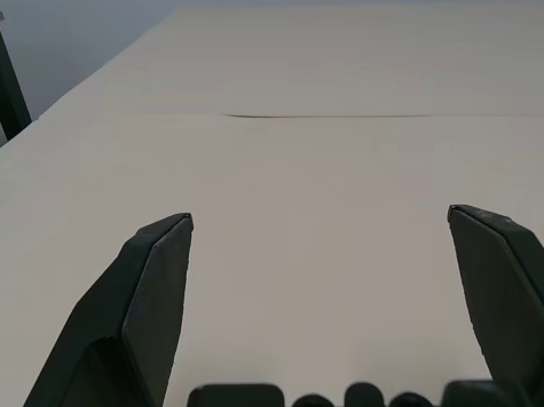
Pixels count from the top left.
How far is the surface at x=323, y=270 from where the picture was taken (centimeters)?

24.2 cm.

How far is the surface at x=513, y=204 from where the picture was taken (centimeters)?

28.6 cm.

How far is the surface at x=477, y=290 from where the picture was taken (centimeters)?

10.2 cm.

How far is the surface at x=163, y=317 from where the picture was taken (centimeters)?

9.9 cm.

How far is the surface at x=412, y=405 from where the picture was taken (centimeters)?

6.1 cm.

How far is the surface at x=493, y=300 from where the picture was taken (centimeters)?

9.4 cm.

